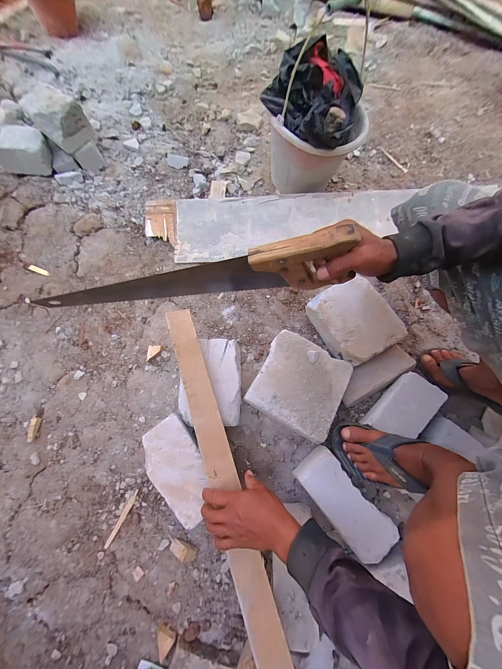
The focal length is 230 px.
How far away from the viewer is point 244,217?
0.716 metres

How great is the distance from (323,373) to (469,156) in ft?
3.514

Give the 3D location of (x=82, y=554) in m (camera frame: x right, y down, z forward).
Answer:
(-0.354, 0.463, 0.492)

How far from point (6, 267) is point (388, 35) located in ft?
6.165

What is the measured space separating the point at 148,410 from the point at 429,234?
64.0cm

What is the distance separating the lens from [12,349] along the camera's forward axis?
2.131ft

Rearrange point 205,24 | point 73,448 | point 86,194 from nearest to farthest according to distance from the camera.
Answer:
point 73,448, point 86,194, point 205,24

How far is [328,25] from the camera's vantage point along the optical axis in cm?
99.3

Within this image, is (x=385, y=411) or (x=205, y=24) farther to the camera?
(x=205, y=24)

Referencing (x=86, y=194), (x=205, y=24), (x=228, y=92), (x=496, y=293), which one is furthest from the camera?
(x=205, y=24)

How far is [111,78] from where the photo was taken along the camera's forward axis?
1008 millimetres

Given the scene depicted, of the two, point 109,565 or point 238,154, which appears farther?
point 238,154

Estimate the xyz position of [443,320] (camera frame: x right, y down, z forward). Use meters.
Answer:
(0.538, -0.040, 0.655)

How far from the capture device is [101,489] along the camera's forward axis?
53.1 centimetres

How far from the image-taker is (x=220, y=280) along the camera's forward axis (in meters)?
0.369

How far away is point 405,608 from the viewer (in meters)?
0.256

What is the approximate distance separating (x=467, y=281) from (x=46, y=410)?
0.921 metres

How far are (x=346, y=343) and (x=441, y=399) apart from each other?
22.4 cm

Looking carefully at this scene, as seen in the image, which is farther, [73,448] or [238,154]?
[238,154]

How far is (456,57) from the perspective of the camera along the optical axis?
41.22 inches

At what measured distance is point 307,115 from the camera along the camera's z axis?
0.541m

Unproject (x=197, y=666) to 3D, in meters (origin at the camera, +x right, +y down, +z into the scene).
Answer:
(-0.098, 0.613, 0.432)

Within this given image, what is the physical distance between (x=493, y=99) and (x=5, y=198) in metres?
1.890
